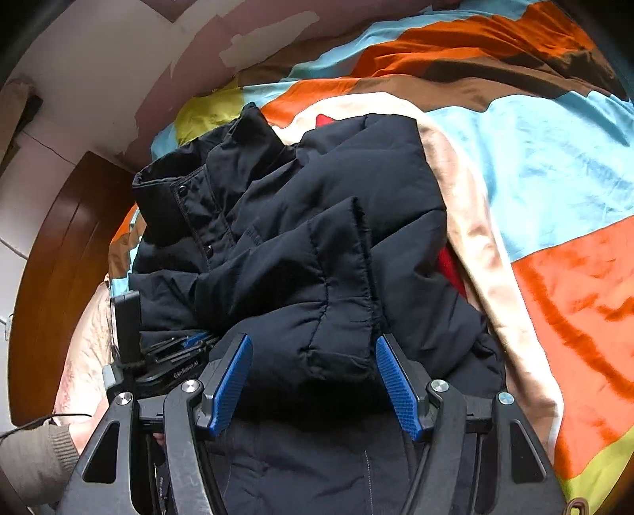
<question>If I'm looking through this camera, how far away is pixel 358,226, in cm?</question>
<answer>Roughly 13.9 centimetres</answer>
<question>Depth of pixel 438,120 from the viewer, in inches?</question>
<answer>Roughly 8.4 inches</answer>
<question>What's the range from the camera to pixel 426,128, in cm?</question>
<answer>Roughly 21.3 centimetres</answer>
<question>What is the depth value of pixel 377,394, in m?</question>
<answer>Roughly 0.164 metres</answer>
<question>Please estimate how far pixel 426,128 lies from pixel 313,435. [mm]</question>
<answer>Roughly 327 millimetres</answer>
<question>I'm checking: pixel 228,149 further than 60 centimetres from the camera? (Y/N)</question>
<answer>N</answer>
